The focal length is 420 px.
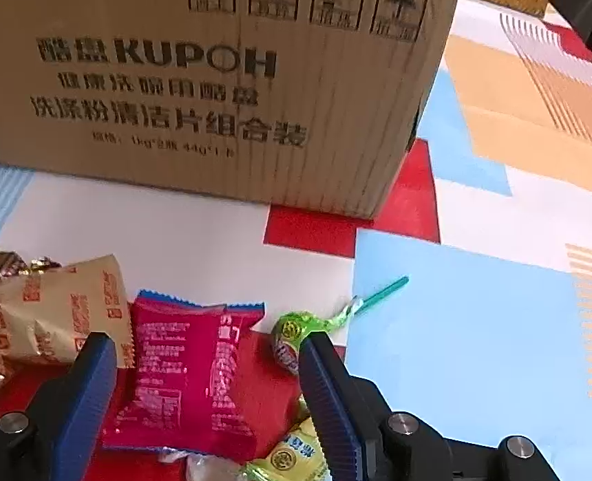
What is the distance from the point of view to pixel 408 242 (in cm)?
22.3

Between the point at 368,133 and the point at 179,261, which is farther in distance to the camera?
the point at 179,261

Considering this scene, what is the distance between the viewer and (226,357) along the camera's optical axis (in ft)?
0.49

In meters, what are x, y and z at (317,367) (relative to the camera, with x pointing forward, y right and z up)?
(0.100, 0.006, -0.031)

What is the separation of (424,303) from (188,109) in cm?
14.3

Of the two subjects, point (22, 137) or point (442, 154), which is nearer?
point (22, 137)

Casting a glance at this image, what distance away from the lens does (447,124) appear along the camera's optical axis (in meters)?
0.29

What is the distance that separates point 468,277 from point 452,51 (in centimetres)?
24.5

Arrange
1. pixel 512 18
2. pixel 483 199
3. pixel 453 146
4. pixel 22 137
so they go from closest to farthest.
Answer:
pixel 22 137
pixel 483 199
pixel 453 146
pixel 512 18

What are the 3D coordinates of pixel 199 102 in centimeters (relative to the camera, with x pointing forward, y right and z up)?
(16.5, -3.8, 5.7)

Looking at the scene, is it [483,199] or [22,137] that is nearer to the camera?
[22,137]

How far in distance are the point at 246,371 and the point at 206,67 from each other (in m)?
0.12

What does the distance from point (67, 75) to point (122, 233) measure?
0.09m

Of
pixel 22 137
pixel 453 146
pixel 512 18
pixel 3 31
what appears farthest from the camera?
pixel 512 18

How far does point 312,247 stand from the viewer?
0.699 feet

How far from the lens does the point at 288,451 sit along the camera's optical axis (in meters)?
0.14

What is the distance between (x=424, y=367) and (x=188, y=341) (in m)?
0.11

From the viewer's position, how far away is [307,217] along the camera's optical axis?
0.731 ft

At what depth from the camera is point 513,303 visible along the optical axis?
0.21 meters

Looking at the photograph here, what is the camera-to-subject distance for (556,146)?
0.30 metres

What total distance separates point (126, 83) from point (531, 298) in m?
0.23

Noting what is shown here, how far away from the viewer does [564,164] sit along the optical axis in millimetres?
287

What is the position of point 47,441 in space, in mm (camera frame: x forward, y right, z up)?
(65, -46, -40)
